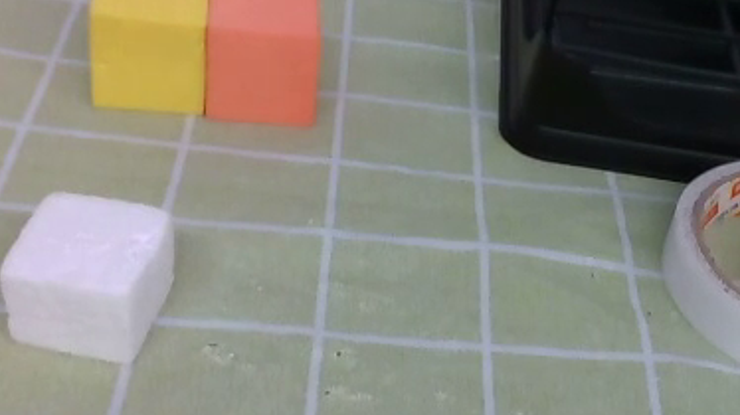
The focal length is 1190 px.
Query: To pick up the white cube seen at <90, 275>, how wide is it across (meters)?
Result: roughly 0.045 meters
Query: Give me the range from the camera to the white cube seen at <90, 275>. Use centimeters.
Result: 32.1 centimeters or so.
